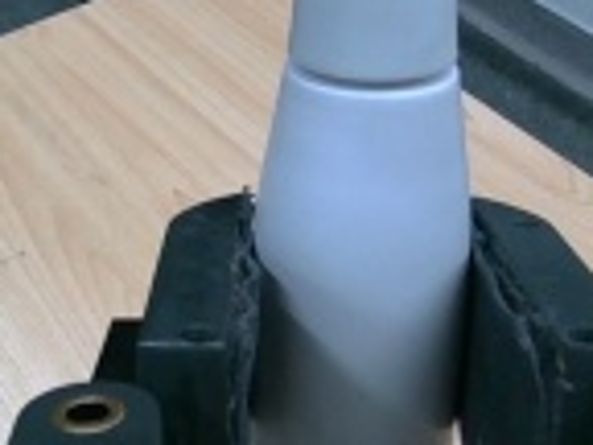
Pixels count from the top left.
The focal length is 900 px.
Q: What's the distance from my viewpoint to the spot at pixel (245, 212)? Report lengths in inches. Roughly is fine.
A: 4
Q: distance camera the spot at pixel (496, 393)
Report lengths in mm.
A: 87
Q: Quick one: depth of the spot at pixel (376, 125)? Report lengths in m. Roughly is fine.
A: 0.09
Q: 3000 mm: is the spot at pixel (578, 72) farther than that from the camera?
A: no
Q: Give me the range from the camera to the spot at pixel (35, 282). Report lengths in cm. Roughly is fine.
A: 40
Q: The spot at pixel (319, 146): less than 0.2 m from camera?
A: yes
